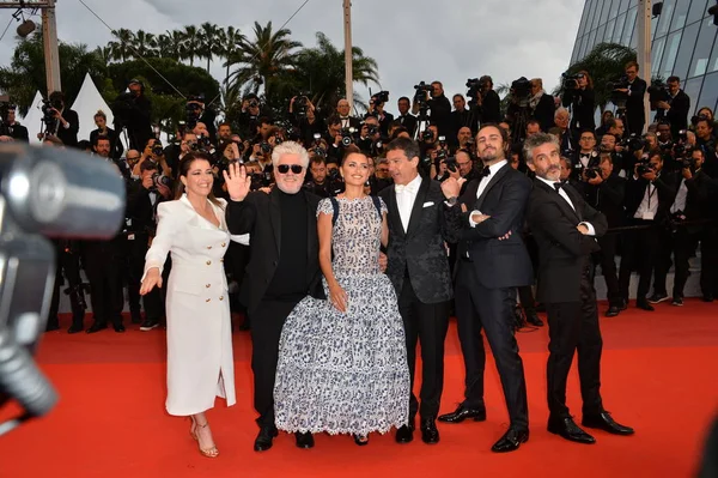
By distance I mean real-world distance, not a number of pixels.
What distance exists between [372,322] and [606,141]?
16.0 ft

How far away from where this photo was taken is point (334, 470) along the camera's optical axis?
3.74 metres

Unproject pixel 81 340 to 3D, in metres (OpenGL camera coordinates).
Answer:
(-2.69, -0.99, -6.97)

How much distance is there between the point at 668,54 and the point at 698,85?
9.04ft

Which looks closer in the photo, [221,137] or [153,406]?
[153,406]

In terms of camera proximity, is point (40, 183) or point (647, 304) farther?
point (647, 304)

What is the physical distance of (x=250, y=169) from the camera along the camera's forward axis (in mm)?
6684

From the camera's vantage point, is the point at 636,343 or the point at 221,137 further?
the point at 221,137

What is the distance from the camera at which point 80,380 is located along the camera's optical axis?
215 inches

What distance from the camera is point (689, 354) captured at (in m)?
5.66

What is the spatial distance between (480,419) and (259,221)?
1.85m

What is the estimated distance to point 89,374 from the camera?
564cm

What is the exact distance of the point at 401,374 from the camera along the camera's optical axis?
159 inches

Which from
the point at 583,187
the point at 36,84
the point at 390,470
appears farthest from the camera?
the point at 36,84

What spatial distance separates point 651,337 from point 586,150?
7.76ft

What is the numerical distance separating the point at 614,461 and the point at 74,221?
3.49m

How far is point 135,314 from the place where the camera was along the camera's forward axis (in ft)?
25.4

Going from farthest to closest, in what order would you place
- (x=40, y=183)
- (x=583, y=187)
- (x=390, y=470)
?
(x=583, y=187), (x=390, y=470), (x=40, y=183)

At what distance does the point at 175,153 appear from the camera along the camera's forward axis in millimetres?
7980

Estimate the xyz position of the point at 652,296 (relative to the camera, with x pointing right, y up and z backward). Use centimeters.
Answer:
(332, -65, -812)

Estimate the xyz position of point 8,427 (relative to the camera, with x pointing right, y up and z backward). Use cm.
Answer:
(-43, -23, -88)

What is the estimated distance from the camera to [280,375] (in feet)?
13.2

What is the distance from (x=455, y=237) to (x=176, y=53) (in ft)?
136
